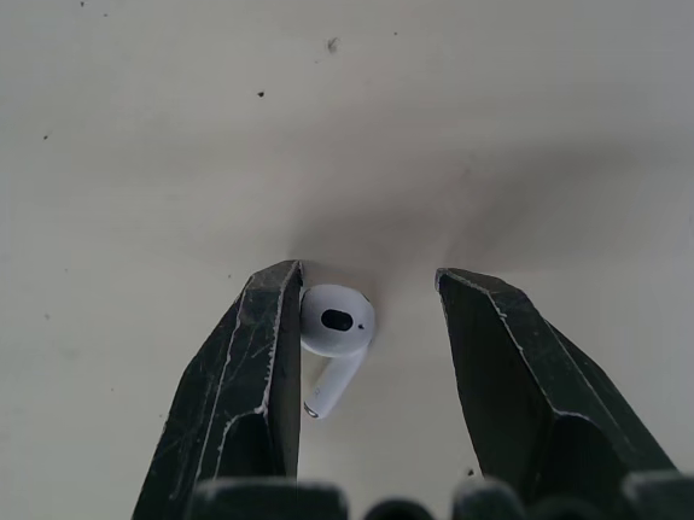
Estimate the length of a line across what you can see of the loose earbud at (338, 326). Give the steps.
True size ≈ 2.6 cm
Opposite edges: (338, 285), (338, 398)
Size in pixels = 398 − 285 = 113 px
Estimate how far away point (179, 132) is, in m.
0.10
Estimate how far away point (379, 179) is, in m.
0.10
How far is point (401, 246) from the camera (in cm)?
10.7
